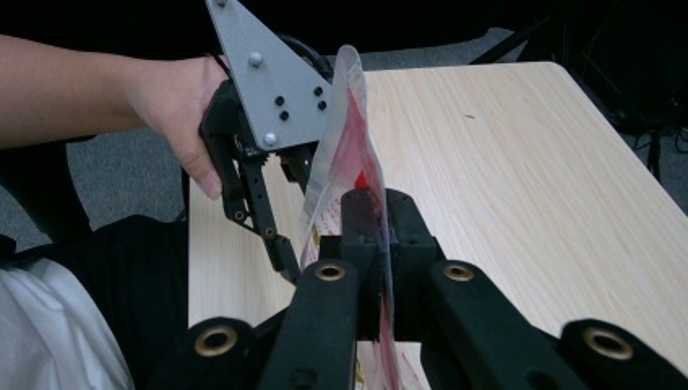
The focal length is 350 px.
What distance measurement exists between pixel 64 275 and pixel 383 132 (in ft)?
1.308

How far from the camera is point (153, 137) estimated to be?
1.158 m

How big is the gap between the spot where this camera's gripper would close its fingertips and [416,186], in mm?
325

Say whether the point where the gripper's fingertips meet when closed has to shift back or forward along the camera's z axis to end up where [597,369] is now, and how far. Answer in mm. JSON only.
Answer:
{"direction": "back", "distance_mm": 61}

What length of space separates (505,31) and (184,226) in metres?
1.677

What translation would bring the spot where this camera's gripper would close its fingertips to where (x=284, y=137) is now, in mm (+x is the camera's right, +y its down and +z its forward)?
(-41, -38, 80)

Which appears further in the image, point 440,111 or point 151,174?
point 151,174

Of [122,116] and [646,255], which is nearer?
[122,116]

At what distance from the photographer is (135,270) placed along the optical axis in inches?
15.94

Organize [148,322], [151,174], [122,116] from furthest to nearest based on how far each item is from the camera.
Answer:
[151,174] → [148,322] → [122,116]

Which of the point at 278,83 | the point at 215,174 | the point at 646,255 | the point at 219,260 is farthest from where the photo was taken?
the point at 646,255

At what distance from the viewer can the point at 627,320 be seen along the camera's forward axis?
36.3cm

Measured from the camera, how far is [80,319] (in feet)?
1.132

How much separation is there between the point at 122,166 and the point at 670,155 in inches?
81.55

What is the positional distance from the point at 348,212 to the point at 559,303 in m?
0.368

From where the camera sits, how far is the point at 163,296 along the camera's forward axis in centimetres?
39.5

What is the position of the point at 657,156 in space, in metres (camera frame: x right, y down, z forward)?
(1.214, -0.146, 1.353)

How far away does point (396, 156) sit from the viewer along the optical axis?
1.473 ft

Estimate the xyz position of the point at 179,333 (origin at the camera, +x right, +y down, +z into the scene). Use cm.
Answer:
(-17.9, 15.1, 38.1)

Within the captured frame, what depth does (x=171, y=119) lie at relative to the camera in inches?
8.93

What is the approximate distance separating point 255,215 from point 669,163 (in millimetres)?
1831

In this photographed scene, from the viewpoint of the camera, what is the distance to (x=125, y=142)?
3.739 ft

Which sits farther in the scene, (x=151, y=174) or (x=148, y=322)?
(x=151, y=174)

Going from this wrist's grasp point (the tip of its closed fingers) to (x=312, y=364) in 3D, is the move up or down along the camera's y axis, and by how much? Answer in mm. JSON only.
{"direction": "down", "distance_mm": 17}

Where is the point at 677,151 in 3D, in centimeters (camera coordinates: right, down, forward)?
(137.9, -17.6, 144.9)

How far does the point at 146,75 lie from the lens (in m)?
0.251

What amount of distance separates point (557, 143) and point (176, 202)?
38.60 inches
